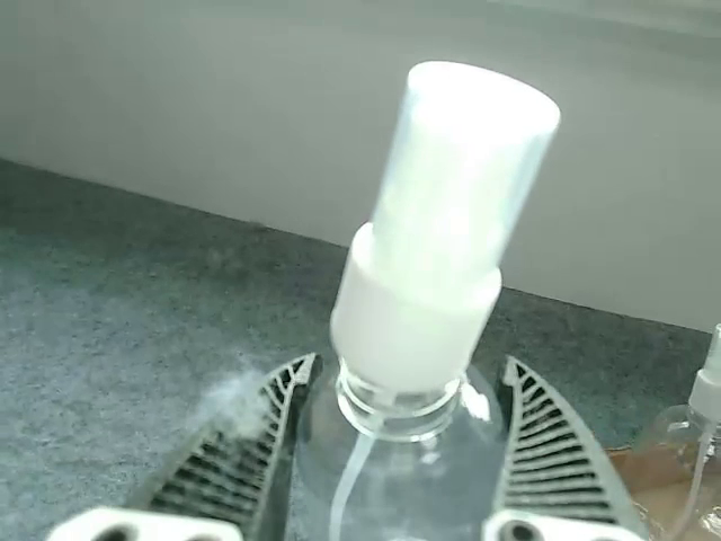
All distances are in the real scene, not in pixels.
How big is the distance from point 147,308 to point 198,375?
0.303 ft

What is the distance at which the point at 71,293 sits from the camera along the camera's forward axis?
0.422 meters

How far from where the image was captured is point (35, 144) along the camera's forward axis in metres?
0.580

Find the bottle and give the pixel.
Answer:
(439,293)

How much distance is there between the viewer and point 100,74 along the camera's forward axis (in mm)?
507

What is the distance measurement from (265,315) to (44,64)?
364 millimetres

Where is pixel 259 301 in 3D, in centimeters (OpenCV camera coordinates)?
(-9.8, 2.6, 43.7)

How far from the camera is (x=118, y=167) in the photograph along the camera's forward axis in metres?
0.561

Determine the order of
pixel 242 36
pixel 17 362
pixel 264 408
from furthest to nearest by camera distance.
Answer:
pixel 242 36 → pixel 17 362 → pixel 264 408

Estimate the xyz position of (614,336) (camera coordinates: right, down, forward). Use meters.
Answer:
(0.210, 0.057, 0.443)

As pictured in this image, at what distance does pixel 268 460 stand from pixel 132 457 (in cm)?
25.8

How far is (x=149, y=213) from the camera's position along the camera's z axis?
537 millimetres

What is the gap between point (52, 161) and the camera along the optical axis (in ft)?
1.921

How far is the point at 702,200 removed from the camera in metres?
0.396

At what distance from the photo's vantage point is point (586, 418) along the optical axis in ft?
1.195

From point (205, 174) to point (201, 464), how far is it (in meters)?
0.484

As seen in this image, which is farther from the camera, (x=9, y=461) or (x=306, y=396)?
(x=9, y=461)

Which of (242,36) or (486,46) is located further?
(242,36)
